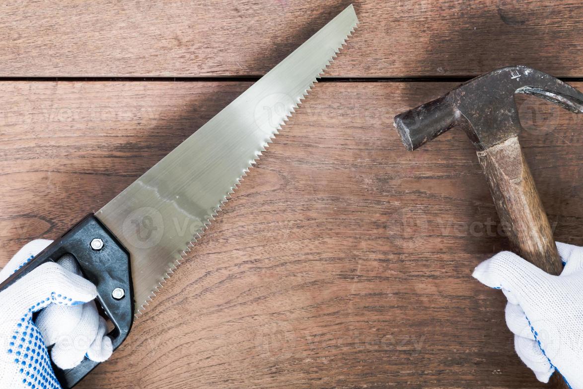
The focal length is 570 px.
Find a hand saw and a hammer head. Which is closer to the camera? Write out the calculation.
Hand saw: at (183, 192), depth ~ 44.5 cm
Hammer head: at (486, 107), depth ~ 40.2 cm
Comparison: 40.2 < 44.5
Answer: hammer head
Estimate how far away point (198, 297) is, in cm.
47.4
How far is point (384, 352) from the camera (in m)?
0.481
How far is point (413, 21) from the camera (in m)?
0.465
